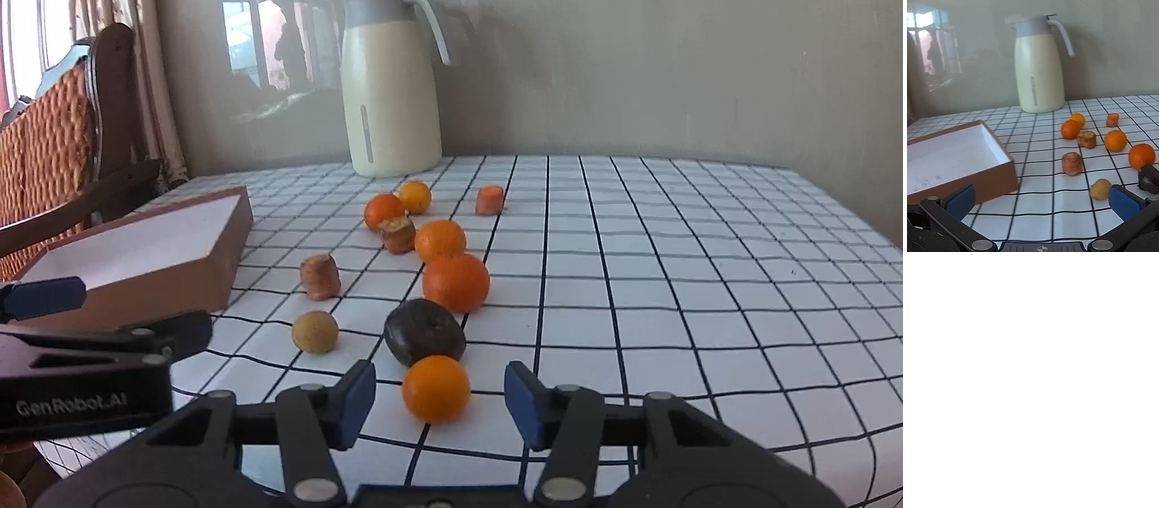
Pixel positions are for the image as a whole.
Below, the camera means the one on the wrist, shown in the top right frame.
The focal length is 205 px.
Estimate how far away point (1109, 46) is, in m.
0.609
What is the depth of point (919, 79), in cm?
68.4
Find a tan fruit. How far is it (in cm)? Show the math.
Location: (1100, 188)
Endpoints: (1096, 200), (1103, 178)
Span in the image = sqrt((1103 - 1096)**2 + (200 - 178)**2) = 23 px
True span ~ 2.7 cm
Distance = focal length * true span / span in the image = 205 * 2.7 / 23 = 24.1 cm
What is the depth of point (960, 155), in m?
0.380
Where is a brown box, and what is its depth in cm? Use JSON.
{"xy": [987, 185], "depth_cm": 24.9}
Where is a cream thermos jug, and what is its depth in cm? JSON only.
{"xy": [1038, 76], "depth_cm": 52.4}
